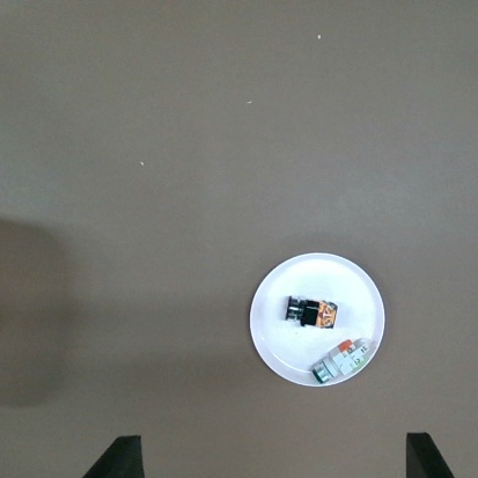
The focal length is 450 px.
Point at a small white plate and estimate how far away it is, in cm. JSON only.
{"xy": [273, 347], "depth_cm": 62.9}
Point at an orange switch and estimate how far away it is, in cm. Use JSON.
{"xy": [313, 313], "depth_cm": 60.0}
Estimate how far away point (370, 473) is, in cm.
65.2
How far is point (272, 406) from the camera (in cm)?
64.0
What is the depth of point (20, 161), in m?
0.602
